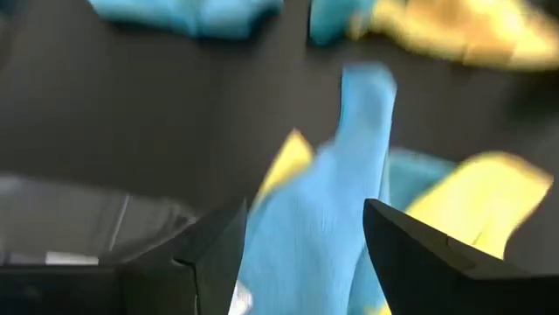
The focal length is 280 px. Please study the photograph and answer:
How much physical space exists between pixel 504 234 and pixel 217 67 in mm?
307

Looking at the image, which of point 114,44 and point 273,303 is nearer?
point 273,303

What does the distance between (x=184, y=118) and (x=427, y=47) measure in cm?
24.8

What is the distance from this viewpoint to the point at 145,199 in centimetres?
24.3

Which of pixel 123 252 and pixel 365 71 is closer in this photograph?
pixel 123 252

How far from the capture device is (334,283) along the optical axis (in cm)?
21.0

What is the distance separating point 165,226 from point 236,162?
8.1 cm

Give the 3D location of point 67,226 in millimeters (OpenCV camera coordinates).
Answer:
(-178, 56, 233)

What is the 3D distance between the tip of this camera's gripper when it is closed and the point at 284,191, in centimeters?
11.9

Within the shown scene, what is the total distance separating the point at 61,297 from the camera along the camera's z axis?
0.04 meters

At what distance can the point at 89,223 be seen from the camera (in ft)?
0.77

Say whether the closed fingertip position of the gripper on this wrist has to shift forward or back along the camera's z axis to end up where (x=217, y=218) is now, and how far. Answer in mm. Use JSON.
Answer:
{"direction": "back", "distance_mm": 27}

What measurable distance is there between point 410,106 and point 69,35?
1.072 ft

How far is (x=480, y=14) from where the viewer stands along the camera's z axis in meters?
0.27

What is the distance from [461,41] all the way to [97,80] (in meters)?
0.35

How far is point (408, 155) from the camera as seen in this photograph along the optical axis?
10.54 inches

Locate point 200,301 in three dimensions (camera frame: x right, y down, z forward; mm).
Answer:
(-17, 31, 60)

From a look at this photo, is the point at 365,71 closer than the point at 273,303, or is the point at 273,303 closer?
the point at 273,303

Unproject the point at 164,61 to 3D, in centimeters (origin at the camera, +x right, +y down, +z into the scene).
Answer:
(-10.8, -9.0, 26.0)

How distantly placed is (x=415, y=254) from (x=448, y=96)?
260 millimetres

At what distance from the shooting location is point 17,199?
0.764 ft

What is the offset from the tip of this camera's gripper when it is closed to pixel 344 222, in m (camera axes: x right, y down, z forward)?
(0.038, 0.031, 0.110)

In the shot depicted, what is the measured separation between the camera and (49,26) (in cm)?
25.5

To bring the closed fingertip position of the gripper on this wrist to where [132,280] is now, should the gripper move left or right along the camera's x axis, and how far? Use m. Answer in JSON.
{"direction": "left", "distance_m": 0.030}

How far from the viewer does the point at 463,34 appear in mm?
277
